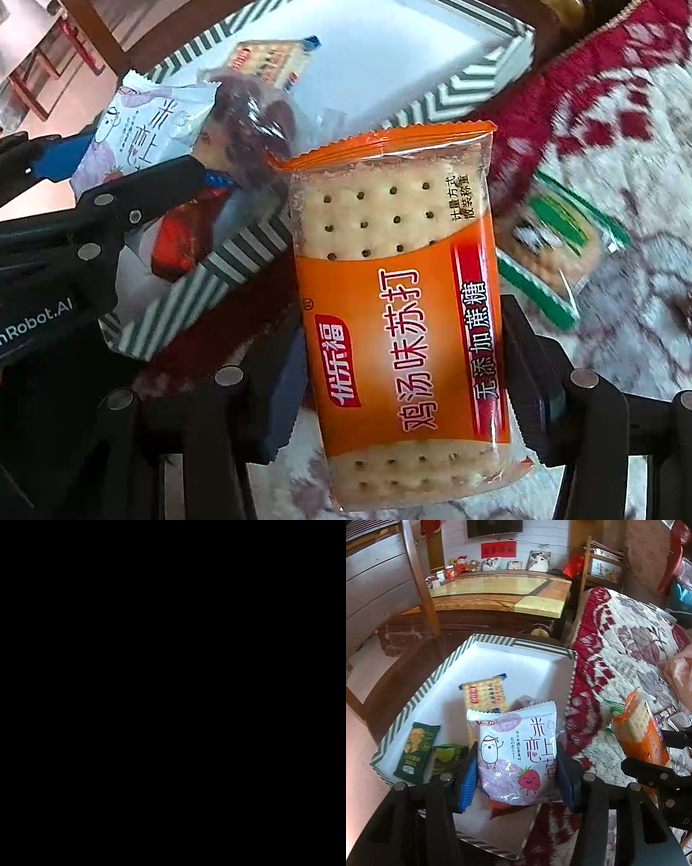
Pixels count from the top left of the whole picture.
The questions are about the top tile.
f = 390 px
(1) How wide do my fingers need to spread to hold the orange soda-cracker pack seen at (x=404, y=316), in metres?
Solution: ~0.053 metres
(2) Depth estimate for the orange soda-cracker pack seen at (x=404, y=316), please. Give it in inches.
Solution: ~3.9 inches
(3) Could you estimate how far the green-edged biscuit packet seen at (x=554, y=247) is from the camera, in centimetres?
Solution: ~16.9 centimetres
